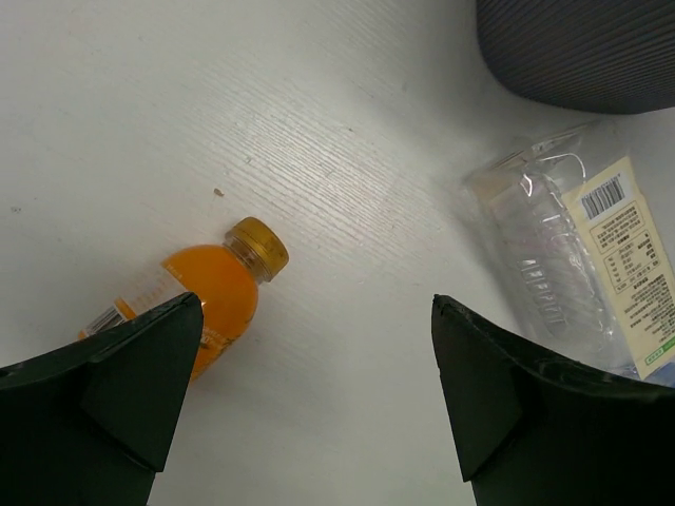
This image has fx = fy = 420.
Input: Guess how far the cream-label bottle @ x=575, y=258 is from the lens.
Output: 25.3cm
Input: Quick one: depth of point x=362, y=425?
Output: 30.9cm
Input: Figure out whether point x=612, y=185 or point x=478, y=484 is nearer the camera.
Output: Point x=478, y=484
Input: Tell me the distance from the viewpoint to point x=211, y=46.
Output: 26.7cm
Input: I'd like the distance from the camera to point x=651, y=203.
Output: 35.4cm
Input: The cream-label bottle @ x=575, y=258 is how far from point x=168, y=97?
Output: 27.5cm
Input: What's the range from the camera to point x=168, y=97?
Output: 26.3cm
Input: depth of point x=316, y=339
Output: 29.6cm
